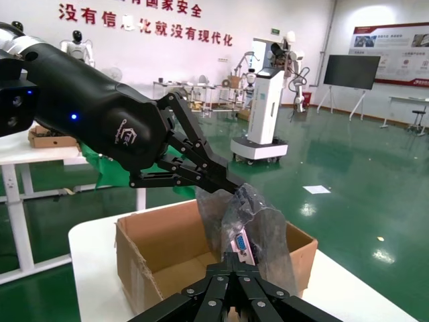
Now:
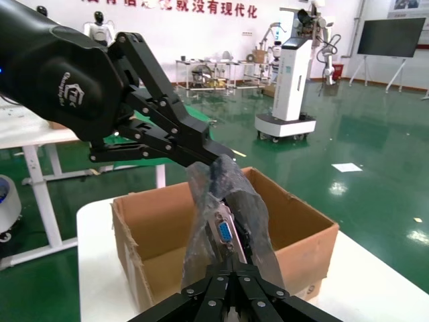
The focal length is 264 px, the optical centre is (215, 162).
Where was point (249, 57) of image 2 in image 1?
[224, 82]
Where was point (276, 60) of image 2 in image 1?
[250, 85]
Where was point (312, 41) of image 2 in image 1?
[284, 72]
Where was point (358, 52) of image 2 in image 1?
[324, 82]
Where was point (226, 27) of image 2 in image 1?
[203, 52]
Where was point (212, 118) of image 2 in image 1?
hidden
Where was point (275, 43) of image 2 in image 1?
[249, 70]
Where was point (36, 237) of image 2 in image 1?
[4, 260]
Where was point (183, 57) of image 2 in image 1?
[160, 79]
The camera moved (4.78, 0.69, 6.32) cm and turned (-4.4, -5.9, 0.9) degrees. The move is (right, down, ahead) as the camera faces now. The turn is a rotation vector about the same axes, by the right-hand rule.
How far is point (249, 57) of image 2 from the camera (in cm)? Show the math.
Match in image 1: (224, 82)
Lens distortion: small
Without the rotation = (224, 82) rotated by (4.4, 5.9, -0.9) degrees = (251, 58)
Disparity in x = 251 - 249 = 2 px, too small to triangulate
Depth ~ 570.1 cm
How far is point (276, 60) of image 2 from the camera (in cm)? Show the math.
Match in image 1: (250, 85)
Lens distortion: small
Without the rotation = (250, 85) rotated by (4.4, 5.9, -0.9) degrees = (278, 60)
Disparity in x = 278 - 276 = 2 px, too small to triangulate
Depth ~ 579.5 cm
